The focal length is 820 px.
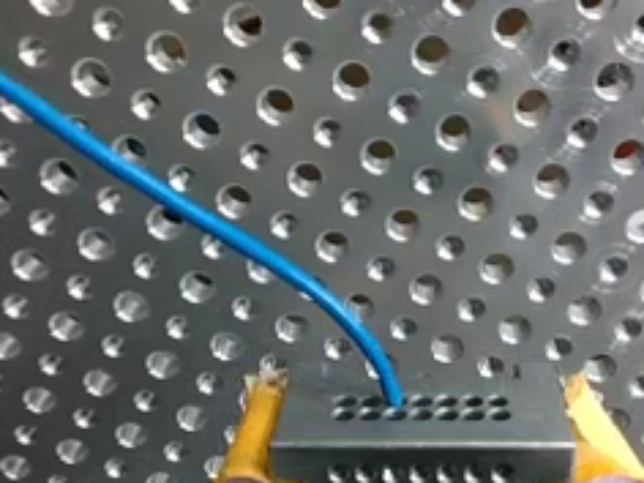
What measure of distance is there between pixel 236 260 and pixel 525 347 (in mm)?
85

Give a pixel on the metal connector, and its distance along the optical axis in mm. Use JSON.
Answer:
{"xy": [424, 440], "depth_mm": 103}

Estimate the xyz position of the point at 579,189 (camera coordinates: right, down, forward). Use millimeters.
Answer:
(67, -14, 208)

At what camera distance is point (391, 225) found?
222 millimetres

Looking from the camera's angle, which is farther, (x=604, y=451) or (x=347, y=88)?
(x=347, y=88)

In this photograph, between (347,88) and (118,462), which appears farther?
(118,462)

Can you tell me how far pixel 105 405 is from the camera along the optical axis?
0.824 ft

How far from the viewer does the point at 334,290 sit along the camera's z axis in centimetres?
22.8

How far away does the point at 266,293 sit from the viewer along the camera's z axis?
0.755 feet

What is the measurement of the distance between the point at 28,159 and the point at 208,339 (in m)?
0.067

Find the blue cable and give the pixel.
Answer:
[137, 178]

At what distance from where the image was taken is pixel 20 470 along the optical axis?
26.6cm

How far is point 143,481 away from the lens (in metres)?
0.262

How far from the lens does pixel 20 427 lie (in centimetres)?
26.0

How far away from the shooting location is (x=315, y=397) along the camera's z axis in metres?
0.117

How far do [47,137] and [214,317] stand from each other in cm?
6.3

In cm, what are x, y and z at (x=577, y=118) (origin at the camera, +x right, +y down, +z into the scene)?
(6.3, -3.1, 20.2)

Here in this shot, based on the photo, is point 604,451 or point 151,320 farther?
point 151,320

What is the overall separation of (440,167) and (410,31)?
3.4cm
